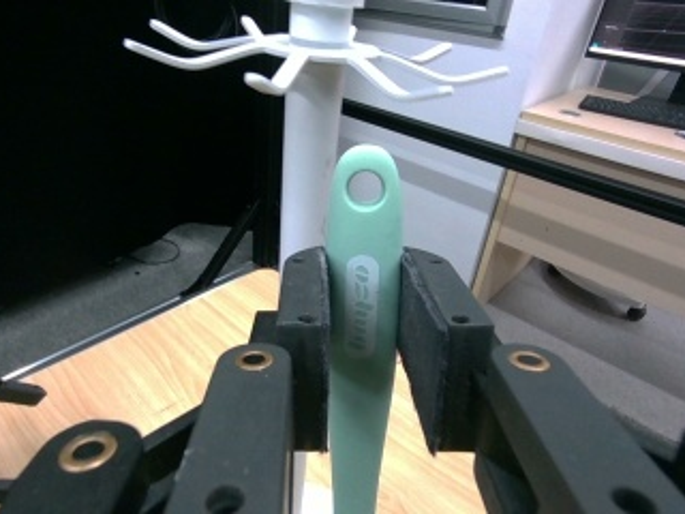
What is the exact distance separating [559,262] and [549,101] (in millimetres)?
482

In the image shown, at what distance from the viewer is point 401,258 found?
0.346ft

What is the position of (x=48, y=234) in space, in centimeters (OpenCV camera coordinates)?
(-87.3, -6.7, 133.7)

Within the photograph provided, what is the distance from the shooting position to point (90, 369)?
553 millimetres

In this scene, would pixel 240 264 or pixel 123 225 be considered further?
pixel 240 264

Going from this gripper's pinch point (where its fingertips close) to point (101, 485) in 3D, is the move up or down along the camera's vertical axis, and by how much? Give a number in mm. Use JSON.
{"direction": "down", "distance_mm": 18}

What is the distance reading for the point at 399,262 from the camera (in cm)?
10.5

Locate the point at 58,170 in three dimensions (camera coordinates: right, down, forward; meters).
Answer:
(-0.804, -0.246, 1.278)

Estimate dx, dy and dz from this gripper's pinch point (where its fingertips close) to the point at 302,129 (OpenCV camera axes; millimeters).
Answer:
(-17, -49, 41)

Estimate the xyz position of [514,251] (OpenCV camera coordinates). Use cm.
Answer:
(64.1, -2.0, 176.4)

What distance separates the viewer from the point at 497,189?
1.415m

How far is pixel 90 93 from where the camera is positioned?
49.45 inches

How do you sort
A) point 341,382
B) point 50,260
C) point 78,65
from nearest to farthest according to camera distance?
point 341,382 → point 78,65 → point 50,260

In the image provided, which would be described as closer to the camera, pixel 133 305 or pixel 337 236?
pixel 337 236

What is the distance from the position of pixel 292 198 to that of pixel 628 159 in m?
1.248

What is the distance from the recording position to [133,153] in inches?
56.81

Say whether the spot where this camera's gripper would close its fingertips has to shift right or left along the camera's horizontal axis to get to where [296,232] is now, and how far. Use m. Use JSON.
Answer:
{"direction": "left", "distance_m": 0.021}

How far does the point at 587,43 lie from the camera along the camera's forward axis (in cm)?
146.2

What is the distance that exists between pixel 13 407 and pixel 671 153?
1366mm

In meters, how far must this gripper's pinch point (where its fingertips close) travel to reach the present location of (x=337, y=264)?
0.012

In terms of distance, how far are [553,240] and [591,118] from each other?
35.2 centimetres

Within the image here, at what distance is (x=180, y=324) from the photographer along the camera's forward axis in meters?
0.637

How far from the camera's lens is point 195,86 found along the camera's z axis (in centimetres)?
151.9

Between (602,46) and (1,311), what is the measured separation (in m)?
2.026

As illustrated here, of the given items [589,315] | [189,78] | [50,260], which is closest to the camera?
[50,260]

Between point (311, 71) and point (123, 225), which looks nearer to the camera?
point (311, 71)

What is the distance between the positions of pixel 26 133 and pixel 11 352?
0.618m
